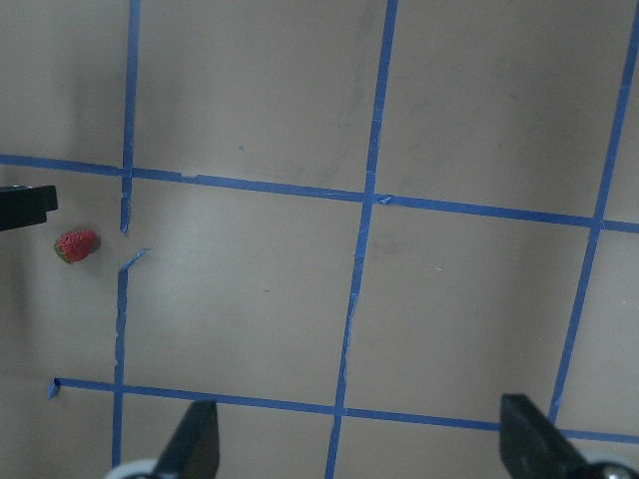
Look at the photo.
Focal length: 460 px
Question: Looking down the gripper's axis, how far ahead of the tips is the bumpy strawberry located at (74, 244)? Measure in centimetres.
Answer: 29.5 cm

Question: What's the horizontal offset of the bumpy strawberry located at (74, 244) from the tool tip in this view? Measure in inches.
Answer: 10.1 in to the left

